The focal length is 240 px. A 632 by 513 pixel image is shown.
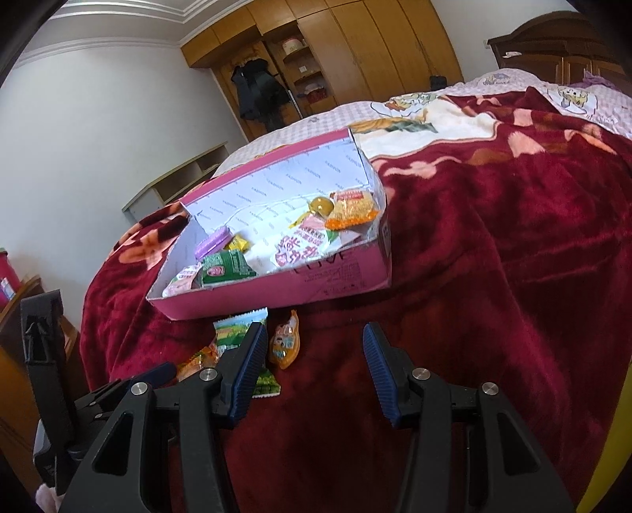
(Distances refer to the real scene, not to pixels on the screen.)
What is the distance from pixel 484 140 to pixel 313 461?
494 millimetres

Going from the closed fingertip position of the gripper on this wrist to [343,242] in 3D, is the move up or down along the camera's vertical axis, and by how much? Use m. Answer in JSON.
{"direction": "up", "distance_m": 0.056}

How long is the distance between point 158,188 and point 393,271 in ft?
5.413

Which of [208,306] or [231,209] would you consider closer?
[208,306]

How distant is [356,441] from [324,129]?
0.927m

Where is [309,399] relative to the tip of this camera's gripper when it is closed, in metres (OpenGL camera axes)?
(-0.005, -0.052, -0.014)

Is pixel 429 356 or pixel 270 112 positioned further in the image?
pixel 270 112

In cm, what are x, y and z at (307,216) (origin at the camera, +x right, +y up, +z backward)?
(-1.0, 5.1, -25.2)

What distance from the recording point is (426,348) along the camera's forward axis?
0.409 feet

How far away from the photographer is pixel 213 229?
0.372 metres

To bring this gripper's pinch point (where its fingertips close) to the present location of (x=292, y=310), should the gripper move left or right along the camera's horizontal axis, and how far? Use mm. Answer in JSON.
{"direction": "left", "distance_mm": 21}

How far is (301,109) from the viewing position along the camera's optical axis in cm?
278.2

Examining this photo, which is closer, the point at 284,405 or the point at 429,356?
the point at 429,356

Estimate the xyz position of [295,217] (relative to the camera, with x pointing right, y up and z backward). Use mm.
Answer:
(-28, 64, -318)

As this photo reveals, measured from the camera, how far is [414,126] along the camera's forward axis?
506 millimetres

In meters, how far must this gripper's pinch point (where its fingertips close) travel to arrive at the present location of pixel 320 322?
0.064

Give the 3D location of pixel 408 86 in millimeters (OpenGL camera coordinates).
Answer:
(1040, 2033, -2066)

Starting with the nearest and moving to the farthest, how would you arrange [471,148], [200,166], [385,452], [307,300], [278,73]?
[385,452]
[307,300]
[471,148]
[200,166]
[278,73]

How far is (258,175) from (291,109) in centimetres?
323.7

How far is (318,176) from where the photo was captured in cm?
29.5

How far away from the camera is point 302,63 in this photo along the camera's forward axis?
7.822ft

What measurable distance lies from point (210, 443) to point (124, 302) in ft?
1.341

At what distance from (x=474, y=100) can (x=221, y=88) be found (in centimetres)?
360.9

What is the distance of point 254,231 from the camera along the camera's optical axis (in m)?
0.338

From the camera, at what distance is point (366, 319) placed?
0.175 metres

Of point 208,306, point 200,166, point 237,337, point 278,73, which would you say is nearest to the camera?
point 237,337

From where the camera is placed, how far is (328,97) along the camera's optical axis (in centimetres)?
246.2
